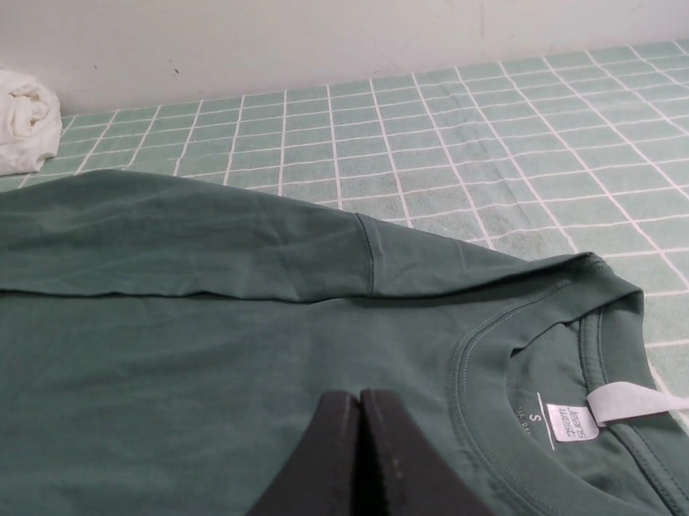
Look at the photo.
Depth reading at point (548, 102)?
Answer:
63.8 cm.
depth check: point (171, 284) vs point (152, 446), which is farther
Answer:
Point (171, 284).
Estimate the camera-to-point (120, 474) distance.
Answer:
29.8 cm.
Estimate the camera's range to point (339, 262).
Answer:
41.2 cm.
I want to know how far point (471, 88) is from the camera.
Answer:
69.1 cm.
